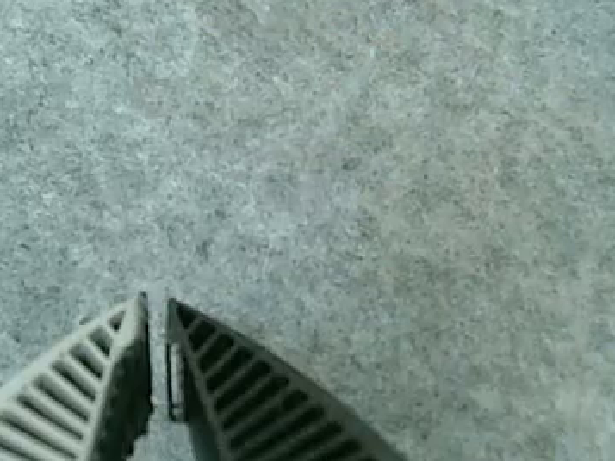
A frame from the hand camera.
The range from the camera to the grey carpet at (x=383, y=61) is 21 centimetres.
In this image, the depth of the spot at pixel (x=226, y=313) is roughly 18 centimetres.
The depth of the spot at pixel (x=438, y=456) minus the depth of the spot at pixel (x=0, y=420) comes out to 9 centimetres.
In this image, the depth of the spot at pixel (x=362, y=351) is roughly 18 centimetres.
